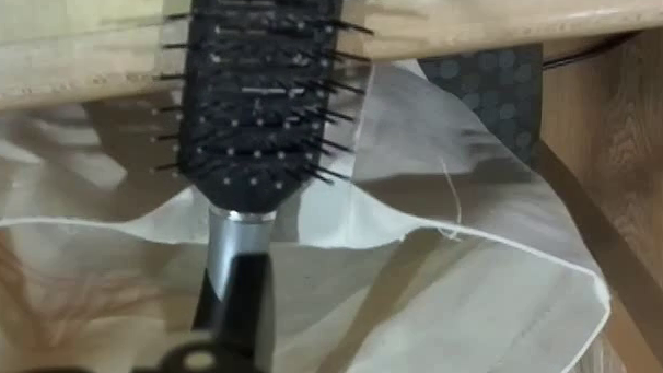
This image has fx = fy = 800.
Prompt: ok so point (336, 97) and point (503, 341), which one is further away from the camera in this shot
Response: Point (503, 341).

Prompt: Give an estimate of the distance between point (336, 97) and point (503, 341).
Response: Roughly 0.117m.

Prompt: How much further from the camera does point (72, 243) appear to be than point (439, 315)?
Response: Roughly 0.225m.

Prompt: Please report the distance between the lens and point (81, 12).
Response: Roughly 0.256m.

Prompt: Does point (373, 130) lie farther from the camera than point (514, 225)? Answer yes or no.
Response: Yes.

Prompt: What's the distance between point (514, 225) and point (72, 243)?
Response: Roughly 0.380m.

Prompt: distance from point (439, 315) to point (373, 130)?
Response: Roughly 0.087m.

